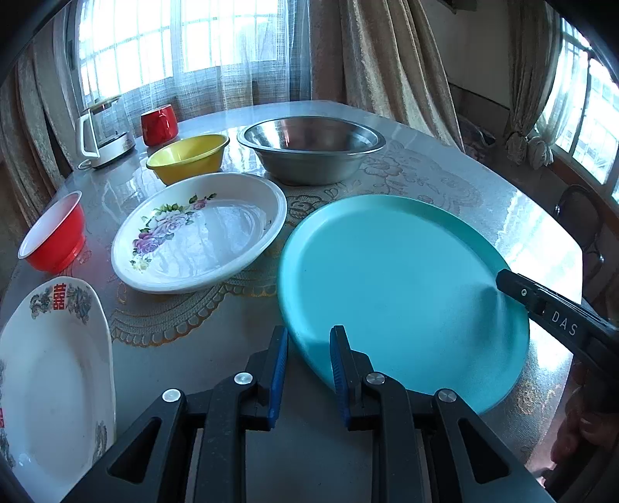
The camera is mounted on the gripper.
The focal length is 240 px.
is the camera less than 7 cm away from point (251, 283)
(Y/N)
N
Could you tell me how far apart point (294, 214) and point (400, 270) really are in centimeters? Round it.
10
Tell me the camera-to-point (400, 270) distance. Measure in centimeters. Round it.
16
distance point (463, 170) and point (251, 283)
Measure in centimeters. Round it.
40
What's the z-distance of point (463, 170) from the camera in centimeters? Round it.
33
